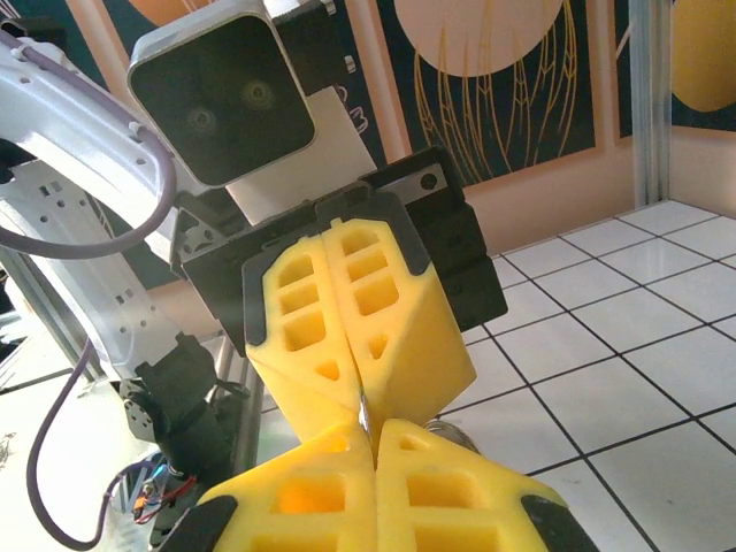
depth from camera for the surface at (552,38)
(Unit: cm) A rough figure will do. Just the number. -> 69
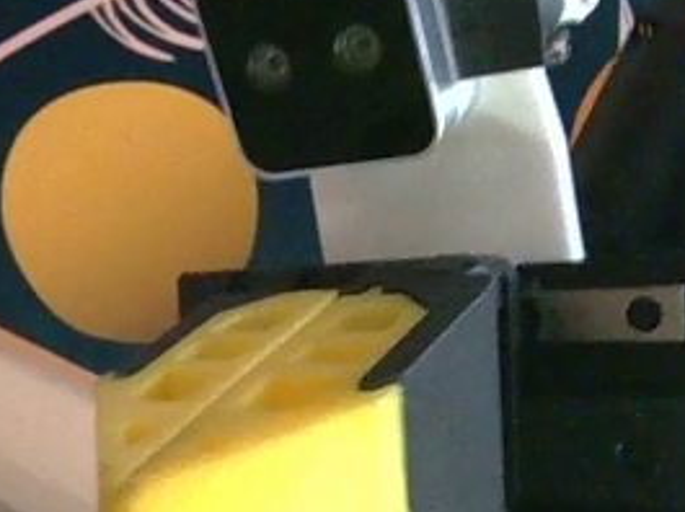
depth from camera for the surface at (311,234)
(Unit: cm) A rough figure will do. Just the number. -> 67
